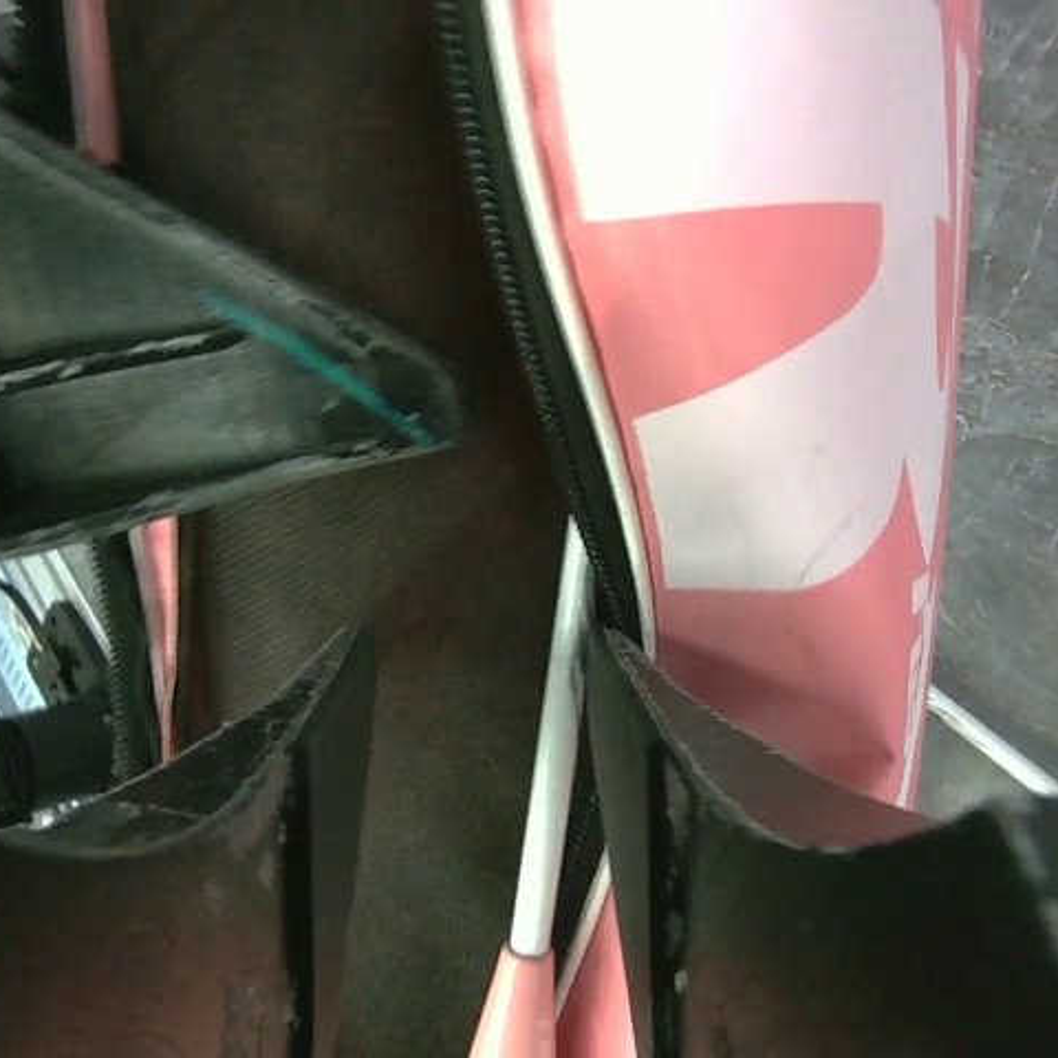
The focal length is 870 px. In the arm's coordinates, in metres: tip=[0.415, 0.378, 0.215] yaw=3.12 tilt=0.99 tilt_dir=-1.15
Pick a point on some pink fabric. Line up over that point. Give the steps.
Pink fabric: pixel (759, 159)
Where the gripper would land: (483, 651)
Error right in the image ~ 0.053 m
Error up in the image ~ 0.068 m
Image right, in the arm's axes = (cos(yaw), sin(yaw)) = (cos(3.12), sin(3.12)) = (-1.000, 0.022)
Image up, in the arm's axes = (-sin(yaw), cos(yaw)) = (-0.022, -1.000)
Move = error right * image right + error up * image up = 0.053 * (-1.000, 0.022) + 0.068 * (-0.022, -1.000) = (-0.054, -0.067) m
Goal = tip + move = (0.415, 0.378) + (-0.054, -0.067) = (0.361, 0.311) m
Distance to move = sqrt((-0.054)**2 + (-0.067)**2) = 0.086 m
Lined up already (within 0.02 m)? 0.086 >= 0.02, so no
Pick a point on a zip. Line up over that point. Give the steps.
Zip: pixel (461, 38)
Where the gripper would land: (483, 651)
Error right in the image ~ 0.023 m, after correcting for the viewing angle (in raw pixels, the point is left of the landing spot)
Error up in the image ~ 0.082 m
Image right, in the arm's axes = (cos(yaw), sin(yaw)) = (cos(3.12), sin(3.12)) = (-1.000, 0.022)
Image up, in the arm's axes = (-sin(yaw), cos(yaw)) = (-0.022, -1.000)
Move = error right * image right + error up * image up = 0.023 * (-1.000, 0.022) + 0.082 * (-0.022, -1.000) = (-0.025, -0.081) m
Goal = tip + move = (0.415, 0.378) + (-0.025, -0.081) = (0.390, 0.297) m
Distance to move = sqrt((-0.025)**2 + (-0.081)**2) = 0.085 m
Lined up already (within 0.02 m)? 0.085 >= 0.02, so no
